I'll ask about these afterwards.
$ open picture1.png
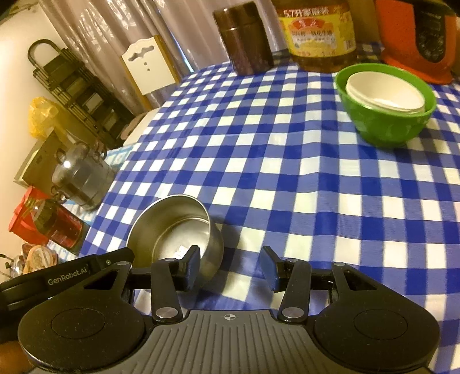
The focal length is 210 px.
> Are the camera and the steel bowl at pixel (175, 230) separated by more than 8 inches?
yep
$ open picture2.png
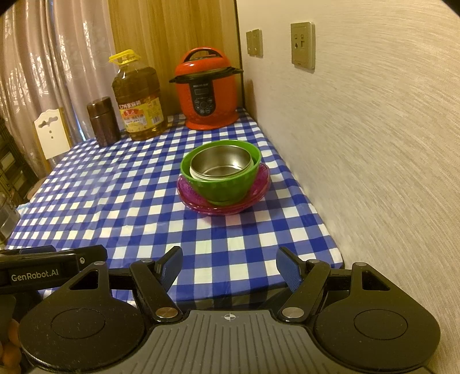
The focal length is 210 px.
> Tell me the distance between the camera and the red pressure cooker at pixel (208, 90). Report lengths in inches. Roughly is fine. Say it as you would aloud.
twenty-four inches
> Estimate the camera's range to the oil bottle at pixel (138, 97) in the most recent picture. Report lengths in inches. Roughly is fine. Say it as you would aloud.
twenty-five inches
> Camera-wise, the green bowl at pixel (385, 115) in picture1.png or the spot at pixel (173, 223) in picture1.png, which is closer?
the green bowl at pixel (385, 115) in picture1.png
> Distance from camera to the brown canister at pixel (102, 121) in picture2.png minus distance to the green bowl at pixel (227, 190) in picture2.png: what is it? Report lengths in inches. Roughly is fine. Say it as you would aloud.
fourteen inches
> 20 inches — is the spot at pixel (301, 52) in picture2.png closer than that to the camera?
yep
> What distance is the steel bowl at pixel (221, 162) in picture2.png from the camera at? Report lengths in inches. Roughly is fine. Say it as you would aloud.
seventeen inches
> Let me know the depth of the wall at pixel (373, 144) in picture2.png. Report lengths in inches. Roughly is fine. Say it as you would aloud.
eight inches
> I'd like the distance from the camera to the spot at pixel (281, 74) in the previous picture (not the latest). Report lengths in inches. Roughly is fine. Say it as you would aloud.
seventeen inches
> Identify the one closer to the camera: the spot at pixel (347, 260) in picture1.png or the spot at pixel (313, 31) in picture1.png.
the spot at pixel (347, 260) in picture1.png
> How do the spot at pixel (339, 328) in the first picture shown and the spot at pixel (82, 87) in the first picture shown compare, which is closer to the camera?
the spot at pixel (339, 328) in the first picture shown
